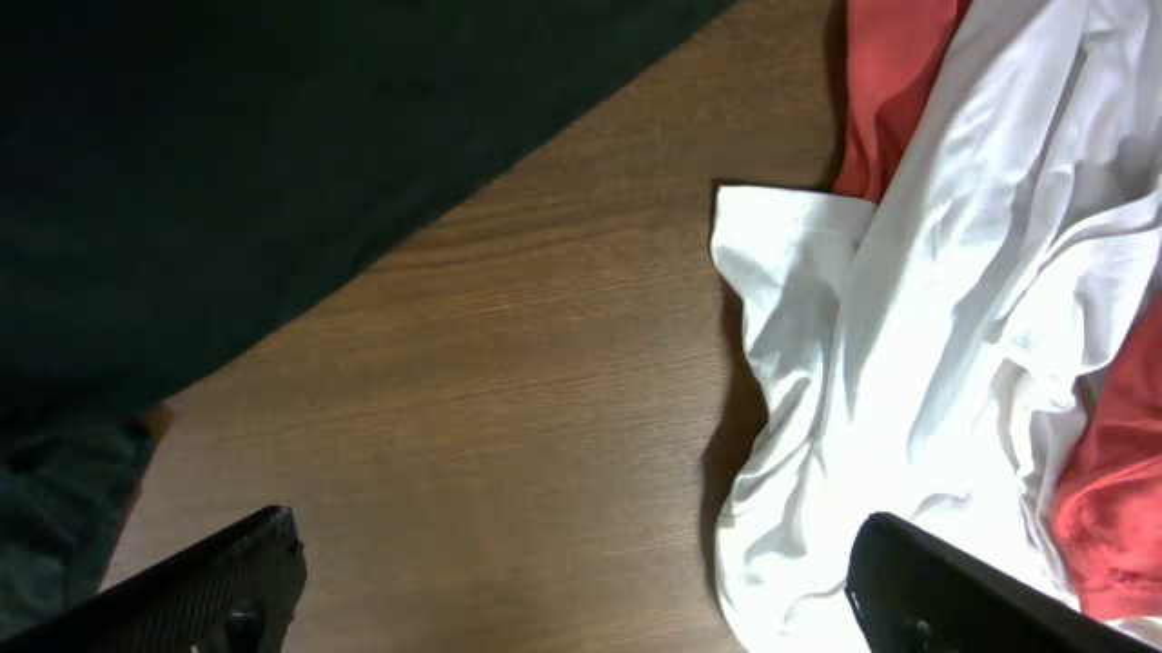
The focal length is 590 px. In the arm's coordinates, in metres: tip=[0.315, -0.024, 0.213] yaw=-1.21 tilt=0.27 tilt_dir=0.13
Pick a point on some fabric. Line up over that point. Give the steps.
Fabric: pixel (901, 29)
Spot straight below the gripper: (551, 322)
Offset right in the image ≈ 0.173 m
Offset up in the image ≈ 0.147 m
Image right, in the arm's axes = (cos(yaw), sin(yaw)) = (cos(-1.21), sin(-1.21)) = (0.353, -0.936)
Image up, in the arm's axes = (-sin(yaw), cos(yaw)) = (0.936, 0.353)
Move = offset right * image right + offset up * image up = 0.173 * (0.353, -0.936) + 0.147 * (0.936, 0.353) = (0.199, -0.110) m
Target = tip + move = (0.315, -0.024) + (0.199, -0.110) = (0.514, -0.134) m
Distance to move = sqrt(0.199^2 + (-0.110)^2) = 0.227 m
Already lined up (within 0.02 m)? 0.227 >= 0.02, so no
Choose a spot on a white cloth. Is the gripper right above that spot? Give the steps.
White cloth: pixel (937, 305)
Spot straight below the gripper: (551, 322)
Offset right in the image ≈ 0.199 m
Offset up in the image ≈ 0.012 m
Image right, in the arm's axes = (cos(yaw), sin(yaw)) = (cos(-1.21), sin(-1.21)) = (0.353, -0.936)
Image up, in the arm's axes = (-sin(yaw), cos(yaw)) = (0.936, 0.353)
Move = offset right * image right + offset up * image up = 0.199 * (0.353, -0.936) + 0.012 * (0.936, 0.353) = (0.081, -0.182) m
Target = tip + move = (0.315, -0.024) + (0.081, -0.182) = (0.396, -0.206) m
Distance to move = sqrt(0.081^2 + (-0.182)^2) = 0.199 m
Lined up (within 0.02 m)? 0.199 >= 0.02, so no
